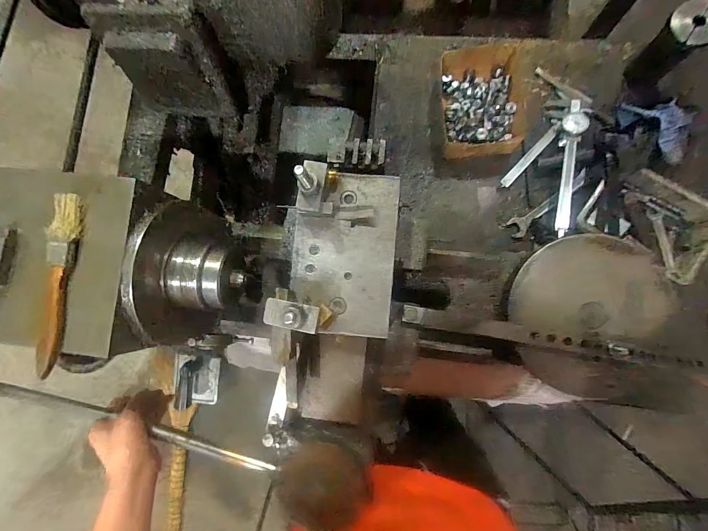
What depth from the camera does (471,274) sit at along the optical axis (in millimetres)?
453

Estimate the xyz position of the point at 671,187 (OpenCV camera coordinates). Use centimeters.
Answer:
(45.4, -11.2, 47.3)

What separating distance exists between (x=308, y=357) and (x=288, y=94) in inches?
37.67

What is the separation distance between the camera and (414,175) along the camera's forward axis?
0.56 m

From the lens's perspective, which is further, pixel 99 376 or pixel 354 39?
pixel 99 376

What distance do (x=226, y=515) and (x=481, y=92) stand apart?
1645mm

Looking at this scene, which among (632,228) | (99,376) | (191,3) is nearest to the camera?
(191,3)

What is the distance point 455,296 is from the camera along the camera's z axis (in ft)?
1.46

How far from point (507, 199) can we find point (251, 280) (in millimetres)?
428

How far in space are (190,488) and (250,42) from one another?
1543 millimetres

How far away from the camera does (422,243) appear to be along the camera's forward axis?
41.1 centimetres

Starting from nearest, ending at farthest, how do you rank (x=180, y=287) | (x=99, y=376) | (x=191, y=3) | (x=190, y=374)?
(x=180, y=287), (x=191, y=3), (x=190, y=374), (x=99, y=376)

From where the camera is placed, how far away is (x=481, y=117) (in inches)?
20.85

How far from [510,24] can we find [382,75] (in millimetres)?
794

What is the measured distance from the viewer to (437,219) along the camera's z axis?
55.7cm

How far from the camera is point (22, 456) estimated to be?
1.41 meters

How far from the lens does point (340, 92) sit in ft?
3.50

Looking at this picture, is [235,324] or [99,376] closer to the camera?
[235,324]

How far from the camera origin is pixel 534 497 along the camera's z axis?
98.3 centimetres

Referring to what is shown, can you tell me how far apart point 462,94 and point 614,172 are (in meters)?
0.26

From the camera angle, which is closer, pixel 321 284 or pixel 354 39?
pixel 321 284

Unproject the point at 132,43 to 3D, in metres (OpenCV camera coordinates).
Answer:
(-0.238, -0.238, 0.354)

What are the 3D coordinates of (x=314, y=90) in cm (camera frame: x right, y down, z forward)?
(-12.8, -56.4, 106.6)
